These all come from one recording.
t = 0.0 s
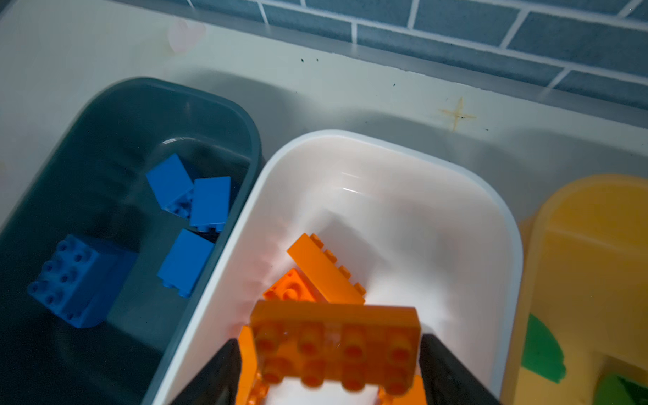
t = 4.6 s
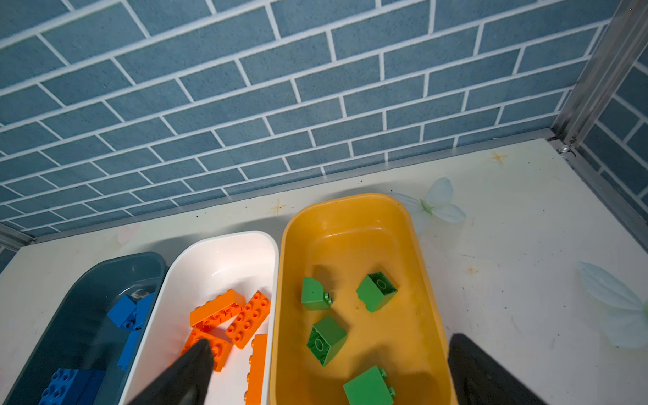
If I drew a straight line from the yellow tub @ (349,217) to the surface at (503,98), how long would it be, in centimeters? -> approximately 30.3 cm
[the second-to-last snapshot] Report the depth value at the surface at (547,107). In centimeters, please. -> approximately 22.3 cm
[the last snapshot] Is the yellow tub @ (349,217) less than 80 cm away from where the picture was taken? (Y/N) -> Y
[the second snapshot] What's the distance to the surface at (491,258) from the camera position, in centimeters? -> approximately 30.1 cm
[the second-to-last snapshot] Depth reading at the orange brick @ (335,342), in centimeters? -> approximately 8.1 cm
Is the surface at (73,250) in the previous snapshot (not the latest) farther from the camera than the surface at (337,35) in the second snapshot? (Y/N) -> N
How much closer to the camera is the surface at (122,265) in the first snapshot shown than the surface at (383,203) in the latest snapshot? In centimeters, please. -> 10.7 cm
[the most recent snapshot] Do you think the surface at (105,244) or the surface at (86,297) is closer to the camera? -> the surface at (86,297)
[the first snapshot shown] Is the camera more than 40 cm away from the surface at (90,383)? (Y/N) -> N
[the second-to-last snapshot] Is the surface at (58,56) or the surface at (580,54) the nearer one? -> the surface at (580,54)
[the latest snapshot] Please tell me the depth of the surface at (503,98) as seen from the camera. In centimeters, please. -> approximately 37.9 cm
